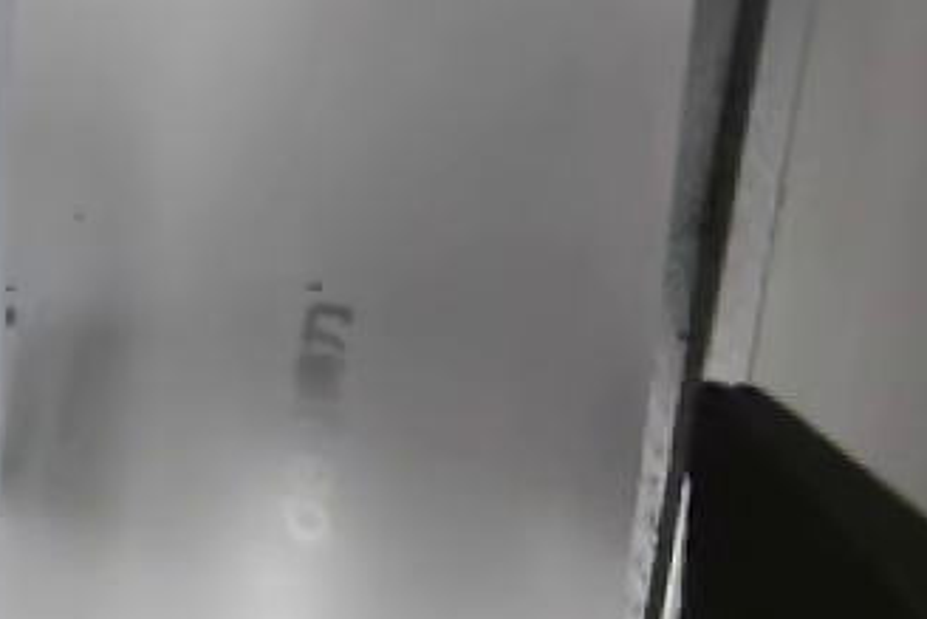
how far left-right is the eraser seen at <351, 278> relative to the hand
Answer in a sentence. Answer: Taken left-right from the claw, the eraser seen at <351, 278> is located 0.4 centimeters right.
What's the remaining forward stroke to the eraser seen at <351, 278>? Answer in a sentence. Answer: The fingertips would draw even with the eraser seen at <351, 278> after a forward move of 2.0 centimeters.
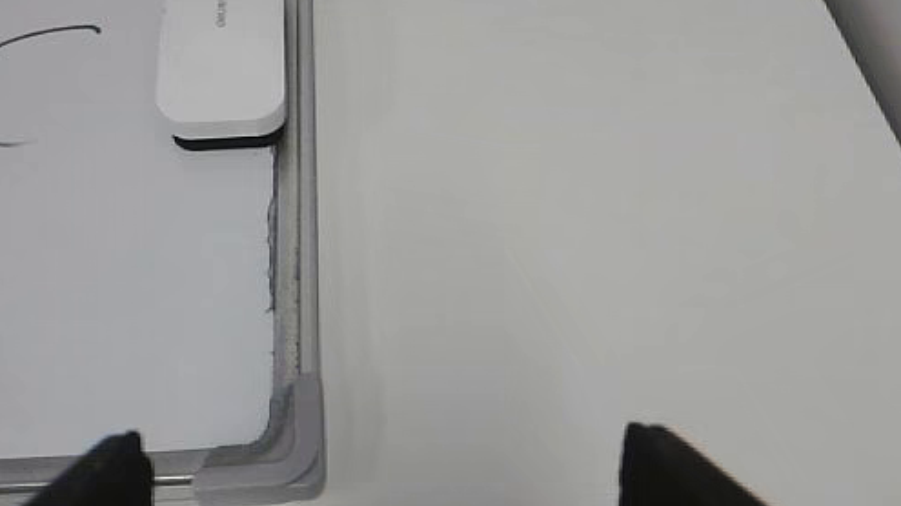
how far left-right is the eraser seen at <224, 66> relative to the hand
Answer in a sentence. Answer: Taken left-right from the claw, the eraser seen at <224, 66> is located 7.0 centimeters left.
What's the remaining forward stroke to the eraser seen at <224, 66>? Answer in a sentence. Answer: The fingertips would draw even with the eraser seen at <224, 66> after a forward move of 34.3 centimeters.
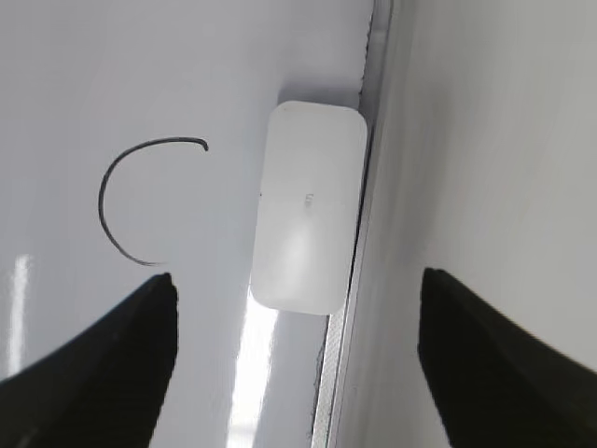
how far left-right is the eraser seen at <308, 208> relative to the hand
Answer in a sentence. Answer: Taken left-right from the claw, the eraser seen at <308, 208> is located 1.0 centimeters right.
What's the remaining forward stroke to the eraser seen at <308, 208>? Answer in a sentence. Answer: The fingertips would draw even with the eraser seen at <308, 208> after a forward move of 15.4 centimeters.
